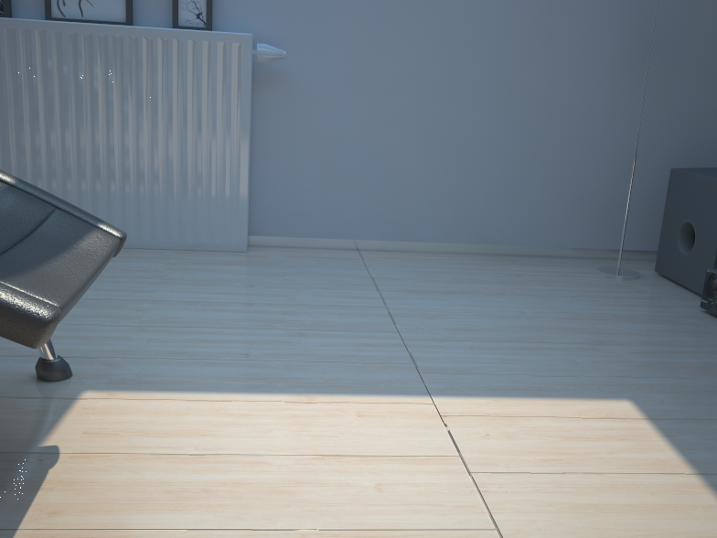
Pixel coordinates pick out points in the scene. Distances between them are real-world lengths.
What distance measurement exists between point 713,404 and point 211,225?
74.1 inches

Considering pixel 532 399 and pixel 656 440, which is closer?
pixel 656 440

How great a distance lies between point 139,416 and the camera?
1597 millimetres

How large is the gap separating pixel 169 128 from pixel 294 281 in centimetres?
77

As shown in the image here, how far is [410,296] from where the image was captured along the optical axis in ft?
8.57

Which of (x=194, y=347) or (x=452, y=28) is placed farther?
(x=452, y=28)

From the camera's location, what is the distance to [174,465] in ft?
4.63

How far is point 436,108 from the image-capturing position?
3173mm

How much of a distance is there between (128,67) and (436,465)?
2026mm

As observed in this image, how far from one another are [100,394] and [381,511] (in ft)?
2.33

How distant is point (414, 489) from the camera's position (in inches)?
54.3

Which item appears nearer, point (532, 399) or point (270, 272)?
point (532, 399)

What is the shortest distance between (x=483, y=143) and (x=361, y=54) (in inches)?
23.2

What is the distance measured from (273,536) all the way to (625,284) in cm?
210

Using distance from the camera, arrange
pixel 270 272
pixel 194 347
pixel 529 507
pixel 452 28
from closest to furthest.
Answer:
1. pixel 529 507
2. pixel 194 347
3. pixel 270 272
4. pixel 452 28

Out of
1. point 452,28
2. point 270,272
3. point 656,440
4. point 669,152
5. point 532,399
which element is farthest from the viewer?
point 669,152

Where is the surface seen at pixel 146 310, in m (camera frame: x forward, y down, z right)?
(2.29, 0.12, -0.60)

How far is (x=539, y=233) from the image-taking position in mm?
3340

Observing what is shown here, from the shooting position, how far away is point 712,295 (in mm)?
2592

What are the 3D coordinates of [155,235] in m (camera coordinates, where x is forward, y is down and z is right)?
(3.05, -0.13, -0.76)

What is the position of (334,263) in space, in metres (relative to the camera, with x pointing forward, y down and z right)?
(3.02, -0.02, -0.09)

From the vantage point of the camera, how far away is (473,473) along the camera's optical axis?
1451mm

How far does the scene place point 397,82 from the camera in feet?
10.3
